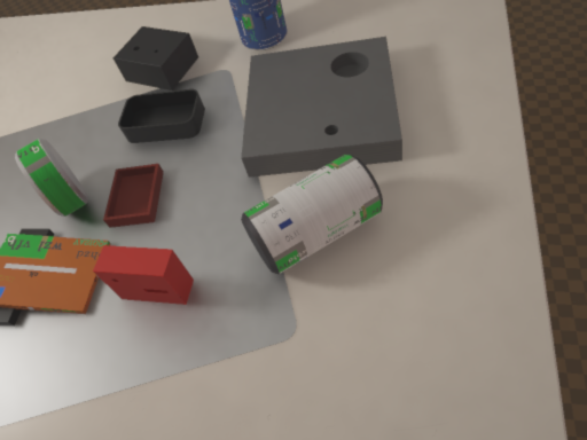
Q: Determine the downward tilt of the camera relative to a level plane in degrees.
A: 54
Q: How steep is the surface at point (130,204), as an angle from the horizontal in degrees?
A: 0
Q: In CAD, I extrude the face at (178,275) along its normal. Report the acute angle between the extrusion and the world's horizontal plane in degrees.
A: 0
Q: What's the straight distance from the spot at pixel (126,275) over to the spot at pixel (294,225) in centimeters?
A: 15.6
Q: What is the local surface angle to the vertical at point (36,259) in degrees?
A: 82
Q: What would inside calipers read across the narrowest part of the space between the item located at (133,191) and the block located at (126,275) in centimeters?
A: 6.4
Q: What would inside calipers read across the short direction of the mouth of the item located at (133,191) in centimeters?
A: 4.6
